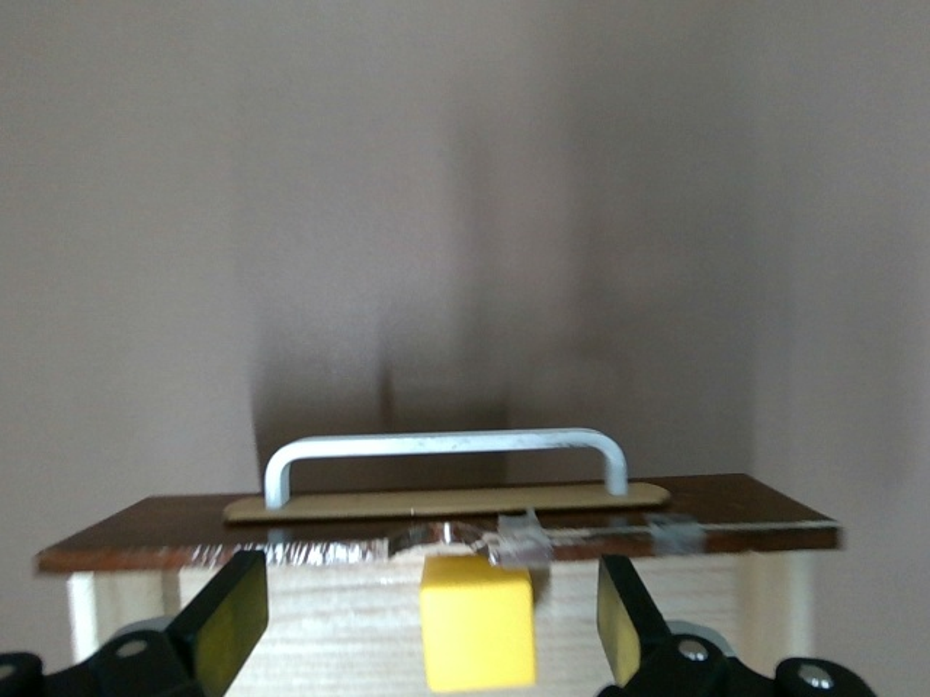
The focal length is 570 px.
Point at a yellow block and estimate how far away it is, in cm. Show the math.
Position in the image: (475, 603)
Opposite edges: (422, 625), (532, 619)
Apparent size = √((532 - 422)² + (625 - 619)²) = 110 px
Actual size ≈ 4.9 cm
Depth = focal length · actual size / apparent size = 570 · 4.9 / 110 = 25.4 cm
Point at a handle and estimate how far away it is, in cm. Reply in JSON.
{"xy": [544, 439], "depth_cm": 26.4}
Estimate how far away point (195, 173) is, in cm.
37.9
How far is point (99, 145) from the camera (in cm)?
37.7
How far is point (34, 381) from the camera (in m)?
0.396
